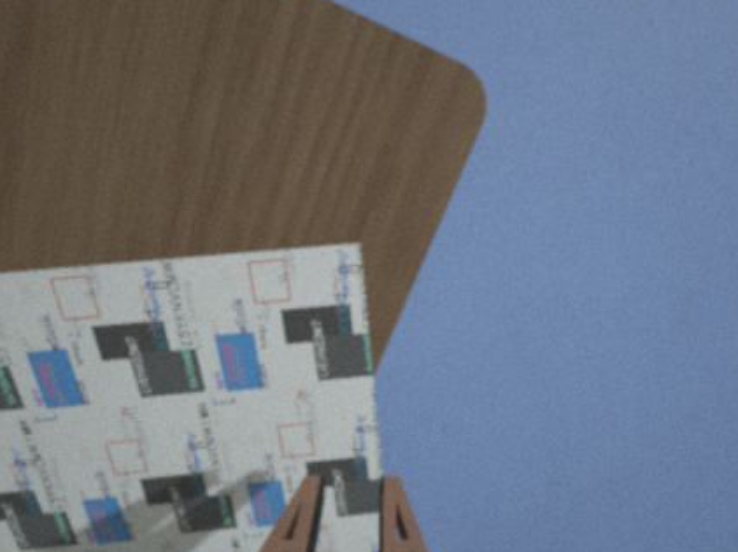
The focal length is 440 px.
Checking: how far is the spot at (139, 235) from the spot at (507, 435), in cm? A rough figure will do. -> 16 cm.
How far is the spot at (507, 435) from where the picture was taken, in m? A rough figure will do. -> 0.17 m.
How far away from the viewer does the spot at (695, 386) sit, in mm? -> 169 mm.
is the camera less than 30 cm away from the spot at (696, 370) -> Yes.
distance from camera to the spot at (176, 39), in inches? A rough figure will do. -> 5 in.
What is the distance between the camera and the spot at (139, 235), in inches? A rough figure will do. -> 6 in.
